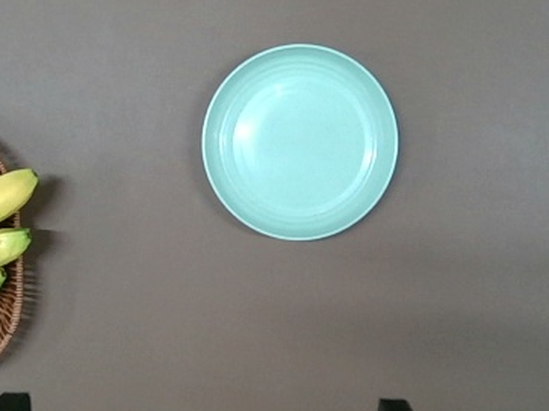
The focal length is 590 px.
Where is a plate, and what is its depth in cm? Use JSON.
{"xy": [298, 141], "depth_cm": 61.5}
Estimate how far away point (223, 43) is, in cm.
61.4
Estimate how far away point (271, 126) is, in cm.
61.5
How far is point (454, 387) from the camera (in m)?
0.635
